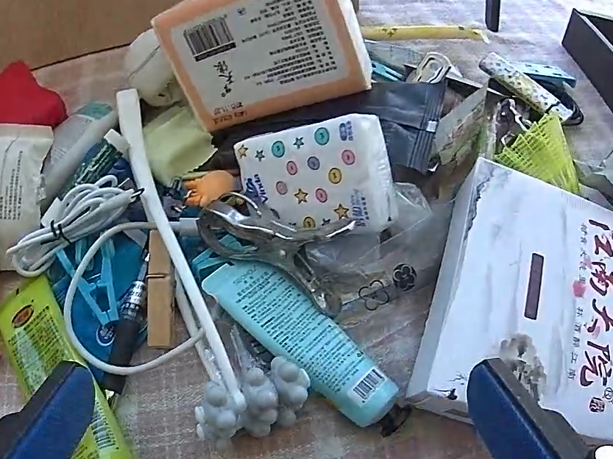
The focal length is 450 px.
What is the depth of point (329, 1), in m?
0.219
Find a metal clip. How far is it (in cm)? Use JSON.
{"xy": [267, 240], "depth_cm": 20.8}
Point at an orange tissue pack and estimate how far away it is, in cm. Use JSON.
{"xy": [267, 41], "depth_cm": 24.0}
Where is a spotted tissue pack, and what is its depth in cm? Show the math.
Position in the image: (319, 173)
Opposite edges: (304, 125), (326, 223)
Size in pixels = sqrt((326 - 304)^2 + (223 - 125)^2) = 100 px
True size ≈ 4.7 cm
Distance from the camera = focal length * true size / size in pixels = 450 * 4.7 / 100 = 21.1 cm
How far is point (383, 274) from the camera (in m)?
0.221
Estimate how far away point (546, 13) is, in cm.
42.7
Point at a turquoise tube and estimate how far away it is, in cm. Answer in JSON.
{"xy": [304, 329], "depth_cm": 20.1}
